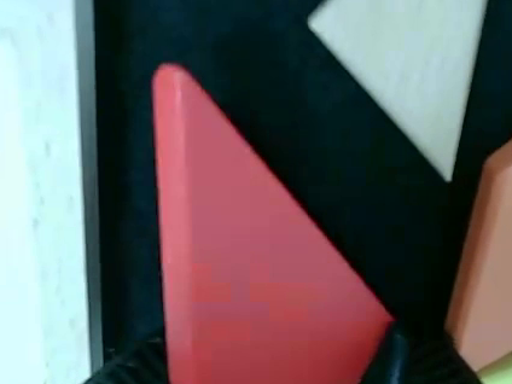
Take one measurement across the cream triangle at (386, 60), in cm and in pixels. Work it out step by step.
Actual span ≈ 2.3 cm
Edge pixels: (328, 49), (471, 77)
Span in pixels = sqrt((471 - 328)^2 + (77 - 49)^2) = 146 px
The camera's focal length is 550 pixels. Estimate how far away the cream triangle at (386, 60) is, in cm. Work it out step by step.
Depth = focal length * actual span / span in pixels = 550 * 2.3 / 146 = 8.7 cm
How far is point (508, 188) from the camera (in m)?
0.09
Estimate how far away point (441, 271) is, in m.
0.11
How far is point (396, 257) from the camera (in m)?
0.11
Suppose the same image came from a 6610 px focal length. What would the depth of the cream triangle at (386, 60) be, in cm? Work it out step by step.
Depth = focal length * actual span / span in pixels = 6610 * 2.3 / 146 = 104.1 cm
